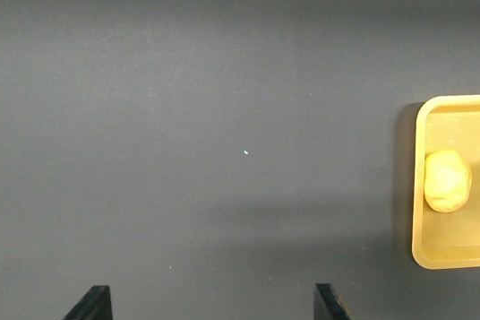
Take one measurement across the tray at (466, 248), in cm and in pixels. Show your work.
True size ≈ 26.5 cm
Edge pixels: (464, 95), (464, 267)
Size in pixels = 267 − 95 = 172 px
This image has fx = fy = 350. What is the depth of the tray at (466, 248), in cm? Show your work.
Depth = focal length × true size ÷ size in pixels = 350 × 26.5 ÷ 172 = 53.9 cm
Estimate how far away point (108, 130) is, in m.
0.512
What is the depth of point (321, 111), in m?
0.522
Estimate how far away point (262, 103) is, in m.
0.517
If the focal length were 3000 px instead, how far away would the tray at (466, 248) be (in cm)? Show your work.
Depth = focal length × true size ÷ size in pixels = 3000 × 26.5 ÷ 172 = 462.2 cm
